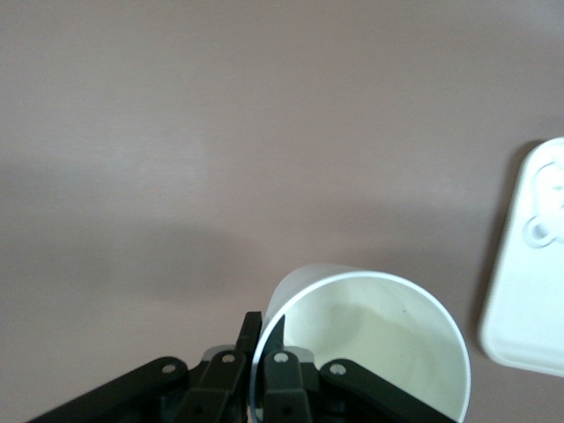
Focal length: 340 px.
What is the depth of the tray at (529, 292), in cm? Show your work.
Physical size ≈ 19.3 cm
Edges: (520, 168), (520, 368)
Size in pixels = 368 - 168 = 200 px
Depth = focal length · physical size / size in pixels = 340 · 19.3 / 200 = 32.8 cm
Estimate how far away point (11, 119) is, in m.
0.313
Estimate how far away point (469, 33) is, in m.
0.315
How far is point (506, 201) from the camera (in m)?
0.327
